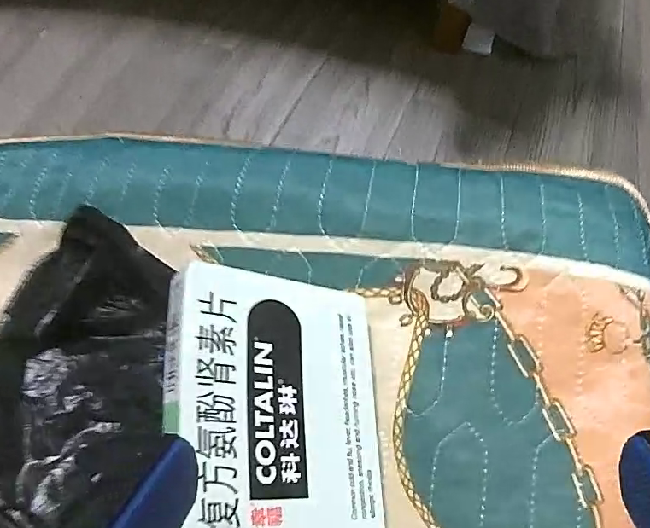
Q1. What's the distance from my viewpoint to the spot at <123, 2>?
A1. 69.8 cm.

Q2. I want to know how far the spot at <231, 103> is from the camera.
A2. 58.1 cm.

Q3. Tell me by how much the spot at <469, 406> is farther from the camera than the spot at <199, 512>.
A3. 5.1 cm.

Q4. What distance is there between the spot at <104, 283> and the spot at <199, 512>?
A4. 8.3 cm.

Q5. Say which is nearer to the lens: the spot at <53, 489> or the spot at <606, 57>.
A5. The spot at <53, 489>.

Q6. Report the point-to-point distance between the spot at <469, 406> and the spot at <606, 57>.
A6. 62.9 cm.

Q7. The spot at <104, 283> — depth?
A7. 17.1 cm.

